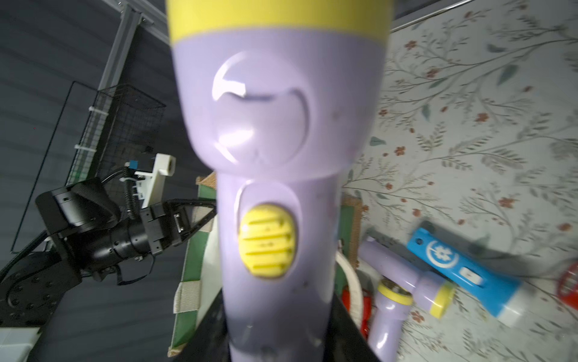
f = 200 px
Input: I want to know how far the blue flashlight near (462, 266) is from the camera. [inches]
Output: About 9.5 in
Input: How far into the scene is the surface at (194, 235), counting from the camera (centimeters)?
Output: About 33.1 cm
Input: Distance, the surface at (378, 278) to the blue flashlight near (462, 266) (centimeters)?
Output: About 11.9 cm
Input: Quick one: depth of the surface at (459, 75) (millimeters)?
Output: About 314 mm
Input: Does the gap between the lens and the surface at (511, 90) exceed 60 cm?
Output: No
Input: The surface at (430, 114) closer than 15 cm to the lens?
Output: No
